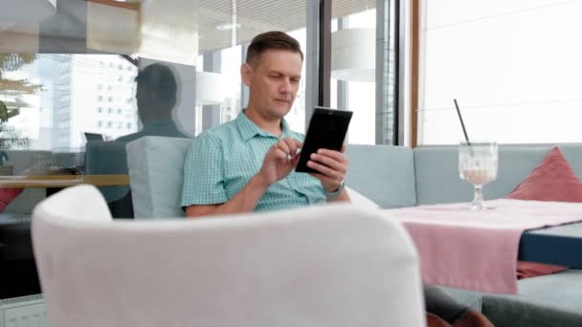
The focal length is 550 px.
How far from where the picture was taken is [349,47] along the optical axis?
385 cm

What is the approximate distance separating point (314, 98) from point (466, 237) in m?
2.85

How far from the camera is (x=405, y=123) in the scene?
4.19 m

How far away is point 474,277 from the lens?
0.87m

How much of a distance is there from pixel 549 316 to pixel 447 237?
918mm

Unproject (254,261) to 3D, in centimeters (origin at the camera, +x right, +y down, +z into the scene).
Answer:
(-2, 6, 33)

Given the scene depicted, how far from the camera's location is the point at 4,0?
2176 mm

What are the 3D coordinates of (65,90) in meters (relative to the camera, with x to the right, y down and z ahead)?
(-0.96, -0.31, 2.33)

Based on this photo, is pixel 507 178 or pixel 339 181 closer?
pixel 339 181

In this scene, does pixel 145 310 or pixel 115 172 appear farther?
pixel 115 172

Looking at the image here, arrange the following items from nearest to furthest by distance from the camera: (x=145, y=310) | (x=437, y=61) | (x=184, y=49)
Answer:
(x=145, y=310) < (x=184, y=49) < (x=437, y=61)

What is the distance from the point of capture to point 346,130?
5.07ft

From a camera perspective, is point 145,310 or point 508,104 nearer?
point 145,310

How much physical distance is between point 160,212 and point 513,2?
293cm

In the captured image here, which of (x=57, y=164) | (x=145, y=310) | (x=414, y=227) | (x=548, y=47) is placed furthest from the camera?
(x=548, y=47)

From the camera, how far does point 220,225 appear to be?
0.33m

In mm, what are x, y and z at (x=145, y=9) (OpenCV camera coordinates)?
(-698, -739, 2615)

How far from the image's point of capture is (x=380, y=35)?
13.7 feet

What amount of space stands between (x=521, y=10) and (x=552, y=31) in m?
0.27

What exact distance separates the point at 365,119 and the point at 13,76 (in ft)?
8.31

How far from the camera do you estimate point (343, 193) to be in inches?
68.6

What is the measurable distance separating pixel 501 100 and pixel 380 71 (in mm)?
936

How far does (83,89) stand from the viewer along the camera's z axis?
2387 mm
